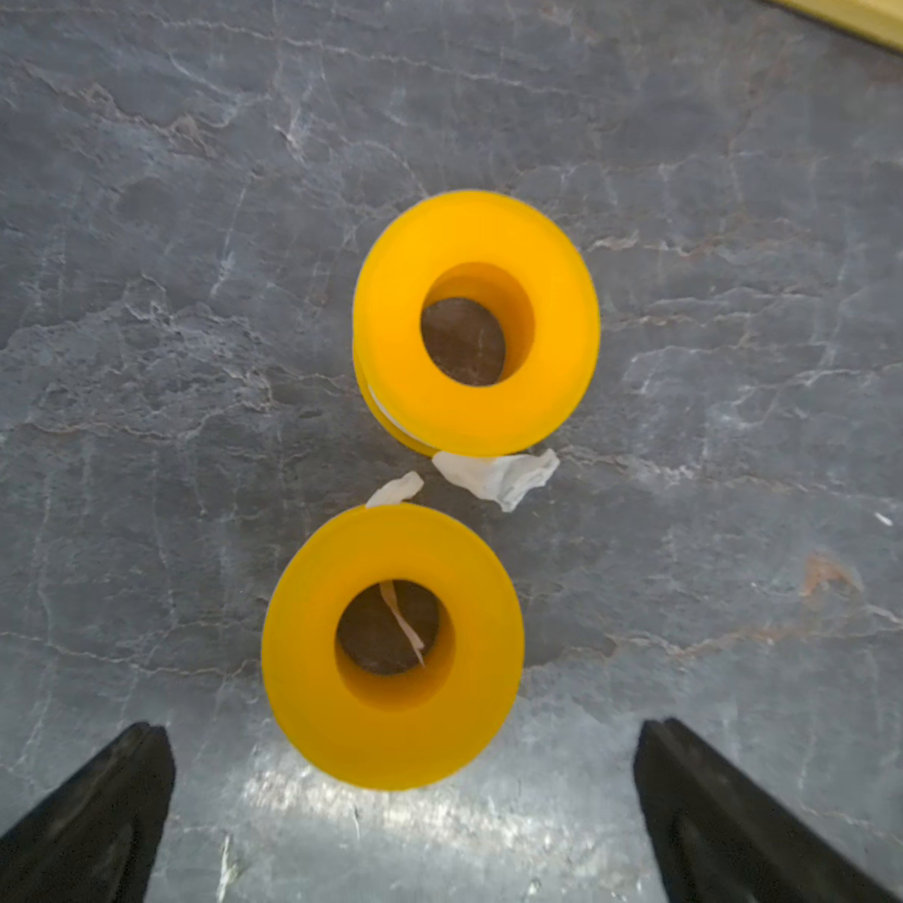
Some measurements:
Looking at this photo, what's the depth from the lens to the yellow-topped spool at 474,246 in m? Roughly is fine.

0.12 m

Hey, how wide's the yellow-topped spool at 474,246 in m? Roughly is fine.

0.06 m

